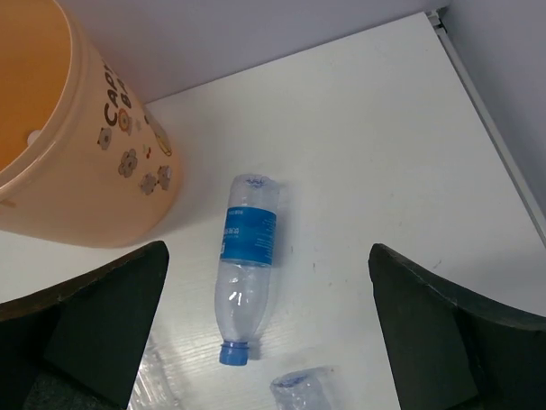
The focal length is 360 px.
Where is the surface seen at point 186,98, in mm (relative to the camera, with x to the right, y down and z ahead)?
(-133, -165, 551)

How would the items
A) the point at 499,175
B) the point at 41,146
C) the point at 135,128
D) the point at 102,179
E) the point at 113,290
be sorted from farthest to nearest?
1. the point at 499,175
2. the point at 135,128
3. the point at 102,179
4. the point at 41,146
5. the point at 113,290

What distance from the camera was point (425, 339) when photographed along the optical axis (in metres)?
0.091

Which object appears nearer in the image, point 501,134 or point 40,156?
point 40,156

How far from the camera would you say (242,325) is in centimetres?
39.9

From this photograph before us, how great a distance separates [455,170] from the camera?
440 millimetres

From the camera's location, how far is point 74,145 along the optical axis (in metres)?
0.304

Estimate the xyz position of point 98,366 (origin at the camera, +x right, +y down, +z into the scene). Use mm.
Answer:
(-48, 44, 97)

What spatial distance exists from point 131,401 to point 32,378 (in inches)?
17.20

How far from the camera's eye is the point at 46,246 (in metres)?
0.522

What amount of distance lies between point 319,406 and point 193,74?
0.477 m

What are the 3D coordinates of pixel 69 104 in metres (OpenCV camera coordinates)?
(-0.167, -0.082, 0.292)

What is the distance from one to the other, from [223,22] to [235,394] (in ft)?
1.521

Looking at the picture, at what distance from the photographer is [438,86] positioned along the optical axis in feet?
1.562

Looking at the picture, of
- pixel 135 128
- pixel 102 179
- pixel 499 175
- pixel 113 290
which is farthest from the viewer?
pixel 499 175

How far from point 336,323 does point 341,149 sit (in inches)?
8.84

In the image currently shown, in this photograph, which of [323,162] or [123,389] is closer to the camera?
[123,389]

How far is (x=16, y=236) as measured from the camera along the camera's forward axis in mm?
537

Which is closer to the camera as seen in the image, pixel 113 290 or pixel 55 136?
pixel 113 290

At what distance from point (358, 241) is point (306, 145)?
0.150m

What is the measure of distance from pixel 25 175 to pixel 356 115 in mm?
386

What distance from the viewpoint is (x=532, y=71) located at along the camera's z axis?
0.400 m

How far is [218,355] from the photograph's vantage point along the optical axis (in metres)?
0.431
